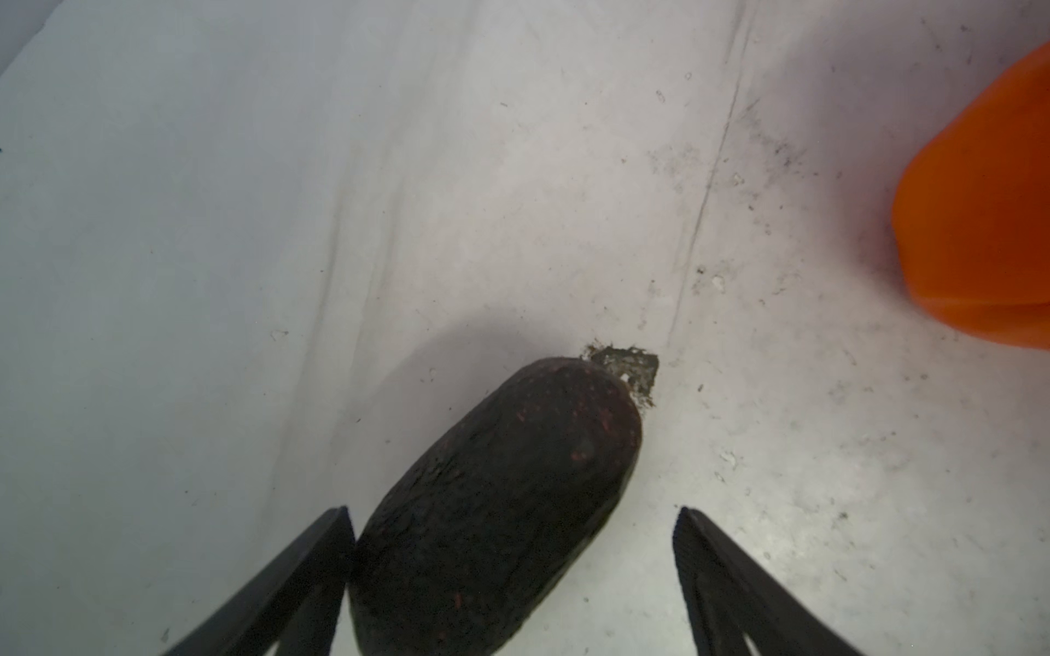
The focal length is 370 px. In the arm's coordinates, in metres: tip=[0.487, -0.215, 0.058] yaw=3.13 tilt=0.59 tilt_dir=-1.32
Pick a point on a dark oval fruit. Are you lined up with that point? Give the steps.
Dark oval fruit: at (483, 525)
Spot straight below the gripper: (517, 536)
Gap right in the image: about -0.006 m
Gap up in the image: about 0.005 m
Image right, in the arm's axes = (cos(yaw), sin(yaw)) = (cos(3.13), sin(3.13)) = (-1.000, 0.012)
Image up, in the arm's axes = (-sin(yaw), cos(yaw)) = (-0.012, -1.000)
Move = gap right * image right + gap up * image up = -0.006 * (-1.000, 0.012) + 0.005 * (-0.012, -1.000) = (0.006, -0.005) m
Target = tip + move = (0.487, -0.215) + (0.006, -0.005) = (0.493, -0.220) m
Length of the move = sqrt(0.006^2 + (-0.005)^2) = 0.008 m
Lined up (within 0.02 m)? 0.008 < 0.02, so yes
